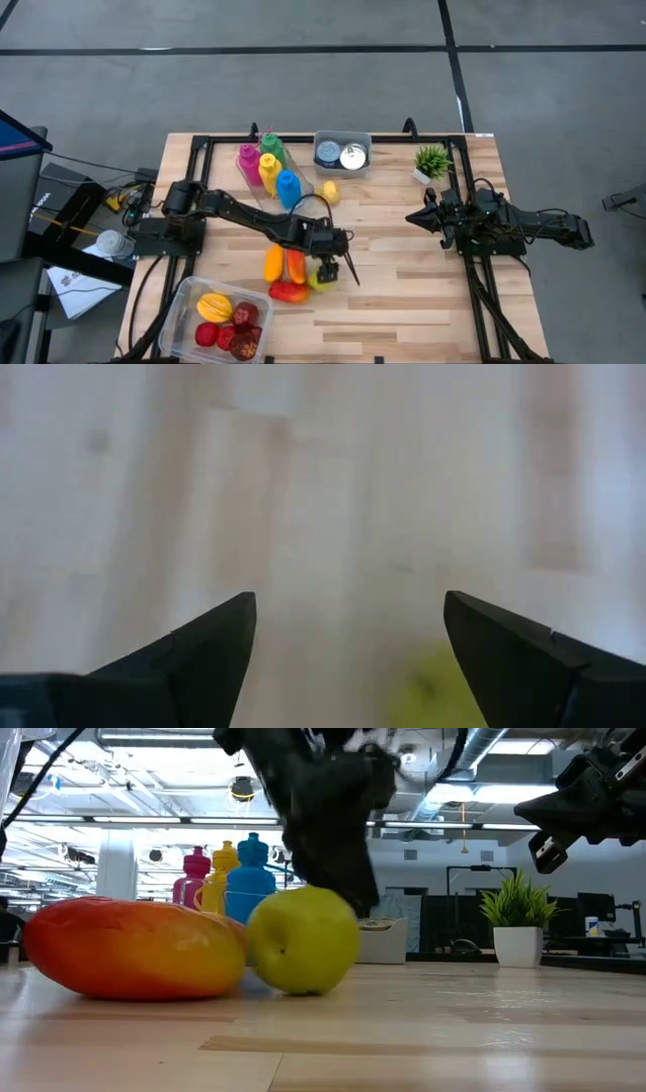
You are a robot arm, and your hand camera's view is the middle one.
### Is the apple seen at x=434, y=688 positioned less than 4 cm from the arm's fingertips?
Nope.

